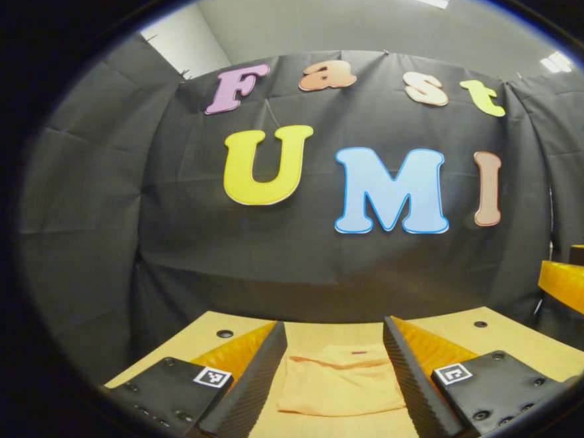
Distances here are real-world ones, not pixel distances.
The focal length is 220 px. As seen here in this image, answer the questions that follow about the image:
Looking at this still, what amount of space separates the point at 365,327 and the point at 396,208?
47.5cm

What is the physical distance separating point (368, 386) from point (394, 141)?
866 mm

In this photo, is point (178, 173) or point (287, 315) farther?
point (178, 173)

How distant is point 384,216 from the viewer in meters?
0.648

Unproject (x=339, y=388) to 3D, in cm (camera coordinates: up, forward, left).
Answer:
(-41.9, 31.1, -7.9)

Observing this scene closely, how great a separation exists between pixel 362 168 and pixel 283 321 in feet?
2.247

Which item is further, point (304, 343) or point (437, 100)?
point (437, 100)

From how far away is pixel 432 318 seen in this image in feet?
1.812

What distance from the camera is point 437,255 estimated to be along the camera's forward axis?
0.607 metres

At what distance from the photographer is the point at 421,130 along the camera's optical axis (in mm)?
646

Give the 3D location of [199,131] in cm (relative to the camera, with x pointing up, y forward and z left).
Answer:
(47.2, 86.5, 46.4)

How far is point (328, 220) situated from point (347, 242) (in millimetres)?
106

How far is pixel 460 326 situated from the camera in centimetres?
44.2

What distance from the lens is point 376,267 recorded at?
0.646 metres

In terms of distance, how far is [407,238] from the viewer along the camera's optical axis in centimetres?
63.4

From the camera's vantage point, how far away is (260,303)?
2.345ft

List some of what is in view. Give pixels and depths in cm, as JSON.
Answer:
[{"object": "shirt", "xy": [340, 389], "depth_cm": 30.6}]

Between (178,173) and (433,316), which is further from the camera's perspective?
(178,173)
